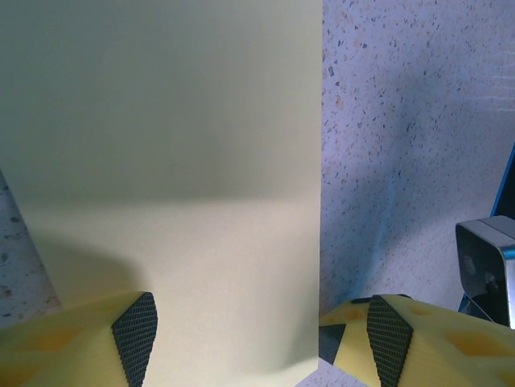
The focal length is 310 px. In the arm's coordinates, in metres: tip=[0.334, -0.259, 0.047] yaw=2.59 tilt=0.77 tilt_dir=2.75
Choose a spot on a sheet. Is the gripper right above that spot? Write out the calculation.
Sheet: at (176, 161)
Spot straight below the gripper: (205, 266)
Gap right in the picture: about -0.004 m
Gap up in the picture: about 0.039 m
Picture right, in the arm's axes = (cos(yaw), sin(yaw)) = (cos(2.59), sin(2.59)) = (-0.852, 0.524)
Picture up, in the arm's axes = (-sin(yaw), cos(yaw)) = (-0.524, -0.852)
Move = gap right * picture right + gap up * picture up = -0.004 * (-0.852, 0.524) + 0.039 * (-0.524, -0.852) = (-0.017, -0.035) m
Goal = tip + move = (0.334, -0.259) + (-0.017, -0.035) = (0.317, -0.294) m
Distance to move = sqrt((-0.017)^2 + (-0.035)^2) = 0.039 m
Lined up (within 0.02 m)? 0.039 >= 0.02, so no
